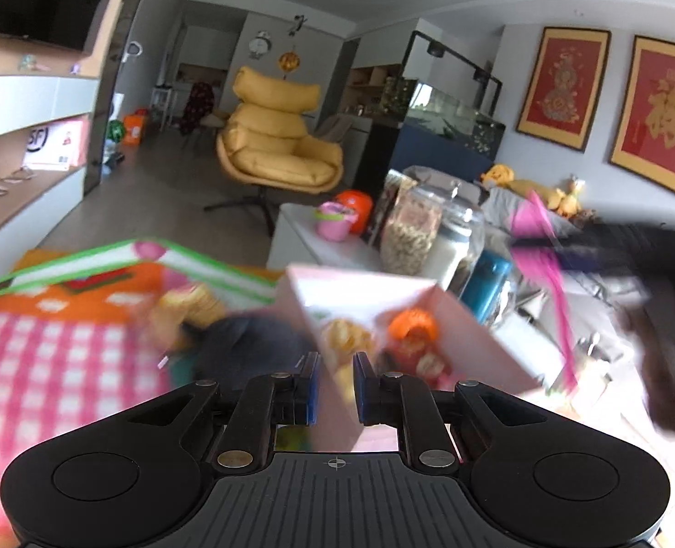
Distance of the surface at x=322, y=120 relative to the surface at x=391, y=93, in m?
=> 2.83 meters.
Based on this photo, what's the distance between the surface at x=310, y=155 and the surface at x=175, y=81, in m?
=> 4.18 meters.
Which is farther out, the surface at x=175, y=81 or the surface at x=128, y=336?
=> The surface at x=175, y=81.
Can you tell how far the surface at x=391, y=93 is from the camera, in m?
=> 2.26 meters.
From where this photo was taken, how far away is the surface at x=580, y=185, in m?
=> 1.79 meters.
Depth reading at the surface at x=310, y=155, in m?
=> 2.02 meters.
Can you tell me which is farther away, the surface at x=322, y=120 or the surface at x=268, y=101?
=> The surface at x=322, y=120.
